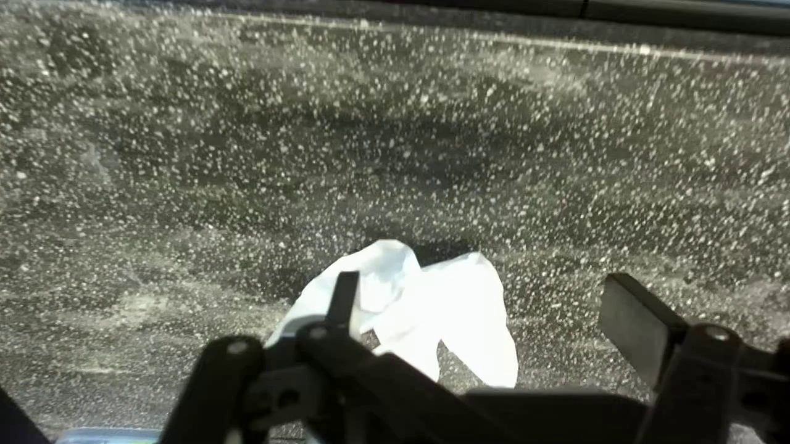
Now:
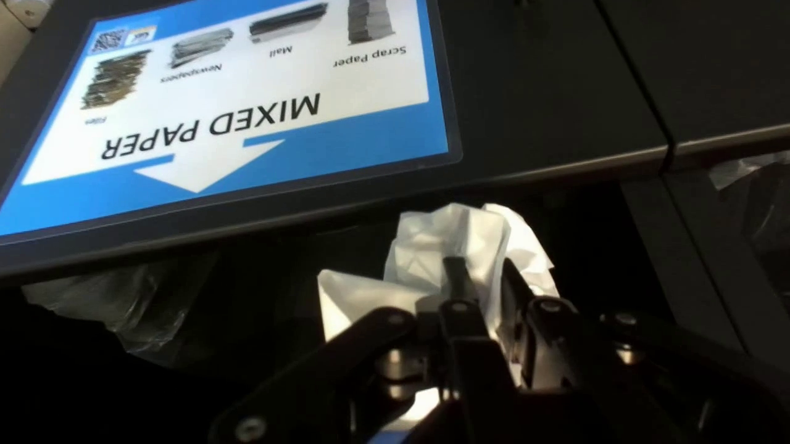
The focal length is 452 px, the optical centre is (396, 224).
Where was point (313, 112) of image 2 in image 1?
out of view
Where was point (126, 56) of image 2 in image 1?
out of view
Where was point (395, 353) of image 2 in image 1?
on the gripper
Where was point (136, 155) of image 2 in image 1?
out of view
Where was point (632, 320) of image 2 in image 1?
on the gripper
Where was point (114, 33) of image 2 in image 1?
out of view
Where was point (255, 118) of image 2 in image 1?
out of view
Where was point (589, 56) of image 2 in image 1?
out of view
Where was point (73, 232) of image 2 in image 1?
out of view
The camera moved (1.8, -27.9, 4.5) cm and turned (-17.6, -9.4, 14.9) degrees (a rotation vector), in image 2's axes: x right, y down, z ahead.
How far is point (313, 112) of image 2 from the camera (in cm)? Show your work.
Same point in image 1: out of view, so can't triangulate
Depth ≈ 26.5 cm
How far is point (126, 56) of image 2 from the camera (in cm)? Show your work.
Same point in image 1: out of view, so can't triangulate
Depth ≈ 35.0 cm
